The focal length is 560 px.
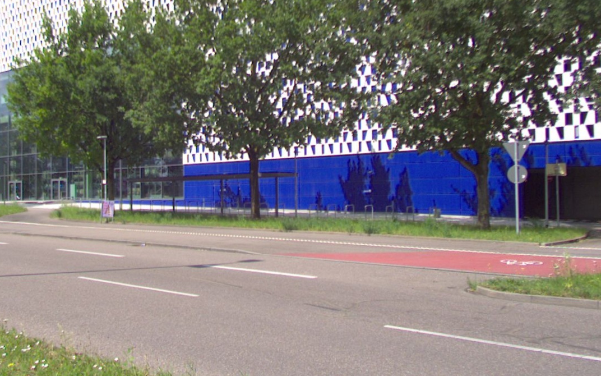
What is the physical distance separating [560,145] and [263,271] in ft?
93.2

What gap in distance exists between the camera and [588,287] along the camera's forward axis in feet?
30.9

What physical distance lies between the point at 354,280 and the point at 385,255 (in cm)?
515

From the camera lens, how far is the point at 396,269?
13.8 metres

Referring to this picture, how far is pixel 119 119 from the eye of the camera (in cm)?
3318

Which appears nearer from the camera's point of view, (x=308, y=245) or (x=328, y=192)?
(x=308, y=245)

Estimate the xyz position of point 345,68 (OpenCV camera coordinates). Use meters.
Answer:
(1.87, -5.03, 24.99)

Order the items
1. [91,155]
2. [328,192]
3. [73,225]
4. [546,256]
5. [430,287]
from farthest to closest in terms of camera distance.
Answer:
[328,192], [91,155], [73,225], [546,256], [430,287]

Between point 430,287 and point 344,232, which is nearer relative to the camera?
point 430,287

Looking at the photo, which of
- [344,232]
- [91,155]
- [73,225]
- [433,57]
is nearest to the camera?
[433,57]

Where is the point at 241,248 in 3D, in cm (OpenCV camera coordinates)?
(-184, 184, 1733)

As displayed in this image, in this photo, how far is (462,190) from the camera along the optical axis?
3813 centimetres

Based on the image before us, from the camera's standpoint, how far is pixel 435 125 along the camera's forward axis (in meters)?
22.0

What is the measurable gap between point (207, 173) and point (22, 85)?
60.2 ft

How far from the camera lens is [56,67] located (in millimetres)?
36246

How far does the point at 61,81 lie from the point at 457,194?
25.5m

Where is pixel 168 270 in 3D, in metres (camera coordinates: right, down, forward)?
(-2.90, 1.76, 12.06)

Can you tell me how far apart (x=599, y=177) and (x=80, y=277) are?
133 feet

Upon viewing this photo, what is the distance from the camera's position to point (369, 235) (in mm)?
21303

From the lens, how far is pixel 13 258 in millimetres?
13204

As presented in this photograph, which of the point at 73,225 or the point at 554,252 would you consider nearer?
the point at 554,252

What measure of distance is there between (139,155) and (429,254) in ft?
72.4

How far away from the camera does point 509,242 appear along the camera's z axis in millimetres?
18897
